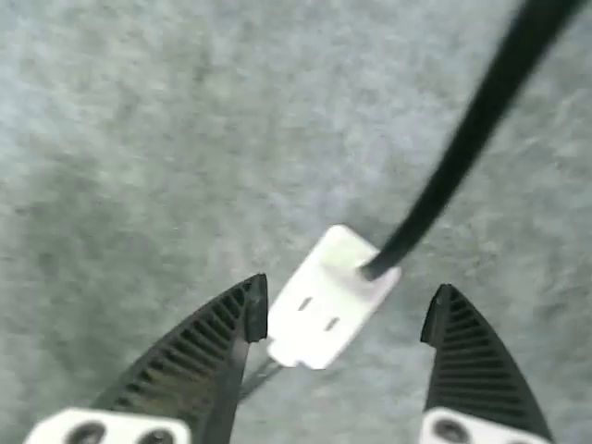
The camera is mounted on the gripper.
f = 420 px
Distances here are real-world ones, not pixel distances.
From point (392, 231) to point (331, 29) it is 85 millimetres.
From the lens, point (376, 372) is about 170 millimetres away.
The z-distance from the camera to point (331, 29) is 168 millimetres.
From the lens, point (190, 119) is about 173 millimetres away.
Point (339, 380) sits 171 millimetres from the camera.
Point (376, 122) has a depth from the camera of 168 millimetres.
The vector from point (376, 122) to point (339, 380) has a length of 106 millimetres.
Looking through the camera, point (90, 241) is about 178 millimetres away.
